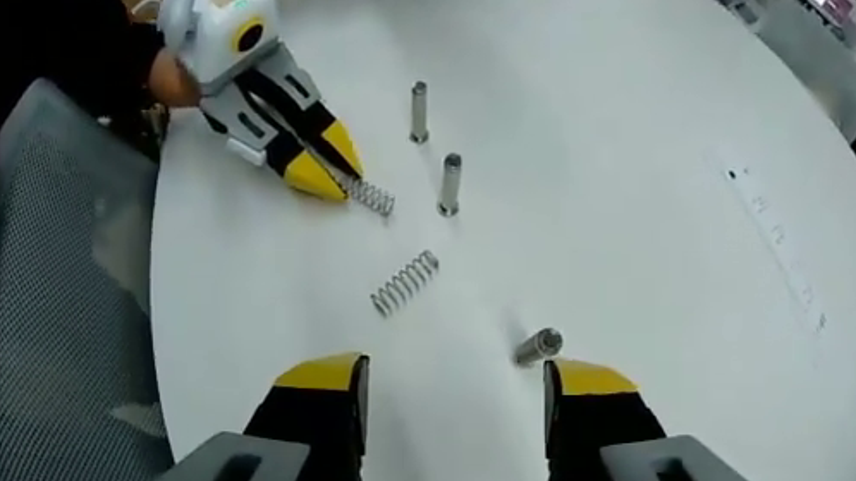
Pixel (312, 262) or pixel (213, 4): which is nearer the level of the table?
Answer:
It's pixel (312, 262).
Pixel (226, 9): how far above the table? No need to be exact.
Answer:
Its height is 6 in.
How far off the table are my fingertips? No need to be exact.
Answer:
I'd estimate 4 in.
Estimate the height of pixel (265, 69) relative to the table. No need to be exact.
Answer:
Its height is 3 in.
